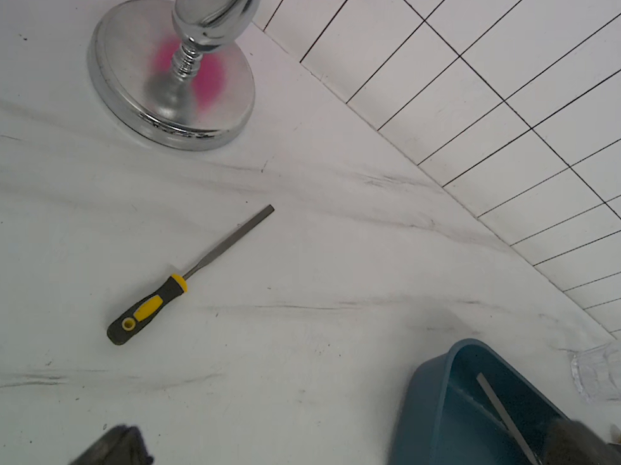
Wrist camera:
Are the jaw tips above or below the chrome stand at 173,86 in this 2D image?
below

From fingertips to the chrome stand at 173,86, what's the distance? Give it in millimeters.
about 346 mm

